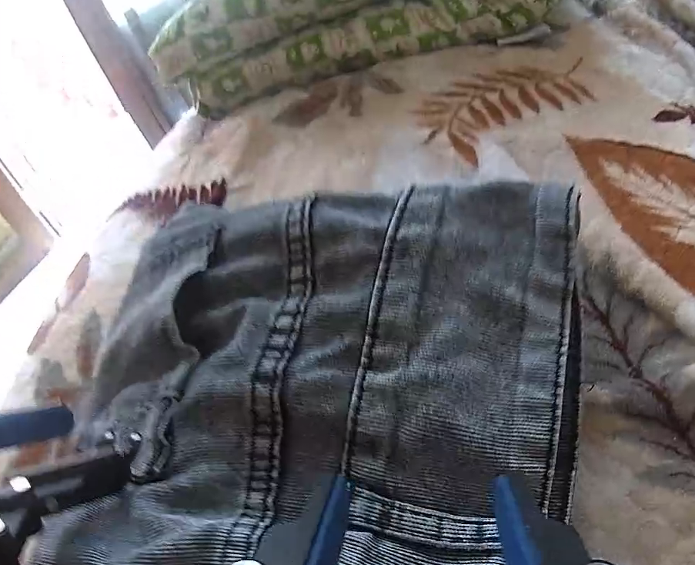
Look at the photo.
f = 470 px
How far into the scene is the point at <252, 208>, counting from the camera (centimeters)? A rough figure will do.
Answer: 21 centimeters
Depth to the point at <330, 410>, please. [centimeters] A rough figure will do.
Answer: 15 centimeters
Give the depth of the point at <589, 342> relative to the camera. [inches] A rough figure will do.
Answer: 7 inches
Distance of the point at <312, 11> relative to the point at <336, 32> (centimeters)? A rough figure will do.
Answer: 4 centimeters
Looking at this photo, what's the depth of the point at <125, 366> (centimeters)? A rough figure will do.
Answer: 21 centimeters
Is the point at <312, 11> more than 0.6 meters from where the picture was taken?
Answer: no
